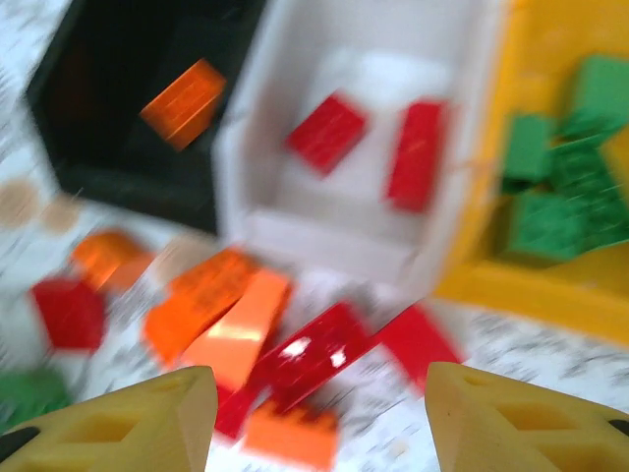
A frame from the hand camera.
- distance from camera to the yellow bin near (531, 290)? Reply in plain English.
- The yellow bin near (531, 290) has a depth from the camera of 18.9 cm.
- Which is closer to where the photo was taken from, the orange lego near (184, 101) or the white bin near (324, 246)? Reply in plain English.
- The nearer to the camera, of the orange lego near (184, 101) and the white bin near (324, 246), is the white bin.
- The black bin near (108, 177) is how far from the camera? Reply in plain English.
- The black bin near (108, 177) is at a depth of 23.2 cm.
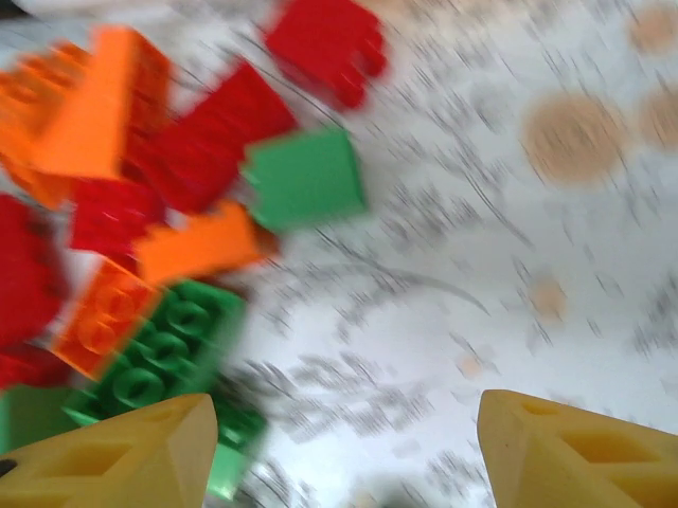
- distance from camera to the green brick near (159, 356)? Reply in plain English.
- The green brick near (159, 356) has a depth from the camera of 15.5 cm.
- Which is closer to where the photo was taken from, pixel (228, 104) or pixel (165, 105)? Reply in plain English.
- The nearer to the camera, of pixel (228, 104) and pixel (165, 105), is pixel (228, 104).
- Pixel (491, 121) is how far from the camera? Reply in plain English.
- Pixel (491, 121) is at a depth of 17.5 cm.
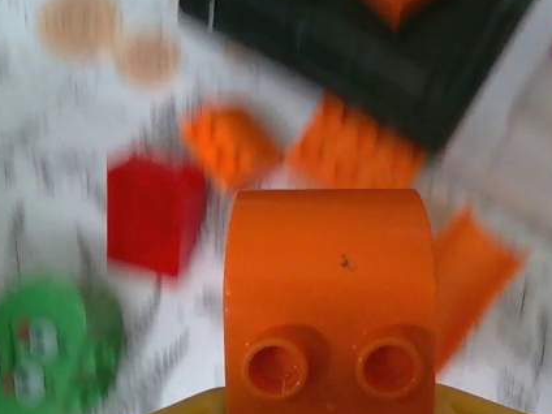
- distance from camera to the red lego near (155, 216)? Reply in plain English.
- The red lego near (155, 216) has a depth from the camera of 20.2 cm.
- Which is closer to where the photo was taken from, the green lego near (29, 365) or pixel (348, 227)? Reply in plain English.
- The nearer to the camera, of the green lego near (29, 365) and pixel (348, 227), is pixel (348, 227).
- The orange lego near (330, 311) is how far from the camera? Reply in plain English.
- The orange lego near (330, 311) is at a depth of 7.1 cm.
